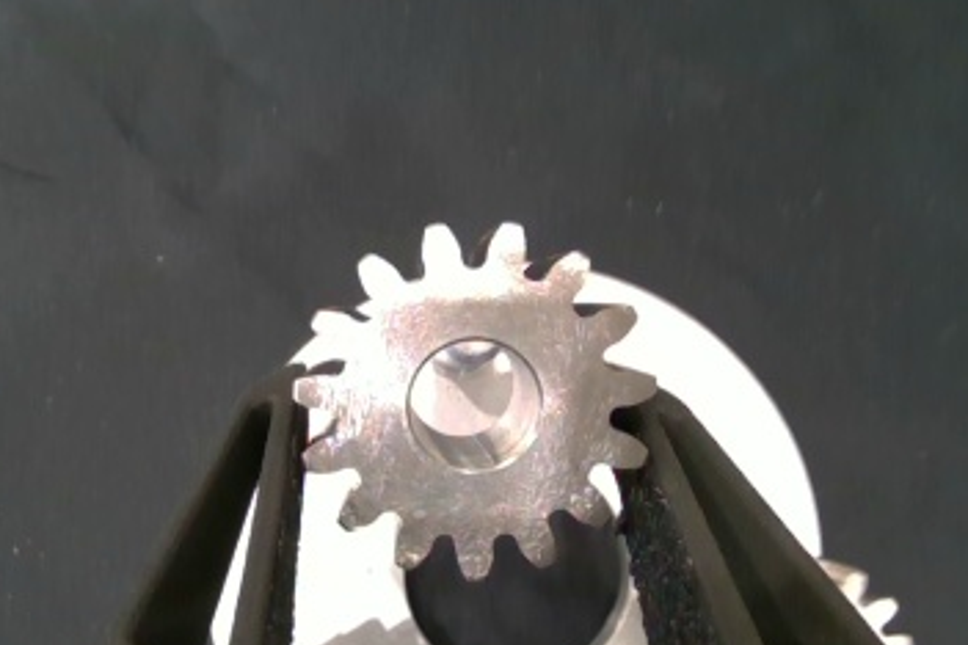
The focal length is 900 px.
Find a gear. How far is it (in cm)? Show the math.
Position in the image: (453, 439)
Endpoints: (449, 230), (500, 537)
Size in the image = sqrt((500 - 449)**2 + (537 - 230)**2) = 311 px
Real size ~ 3.7 cm
Depth = focal length * real size / size in the image = 900 * 3.7 / 311 = 10.7 cm
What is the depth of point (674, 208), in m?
0.210
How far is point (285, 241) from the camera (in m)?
0.206
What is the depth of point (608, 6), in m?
0.210
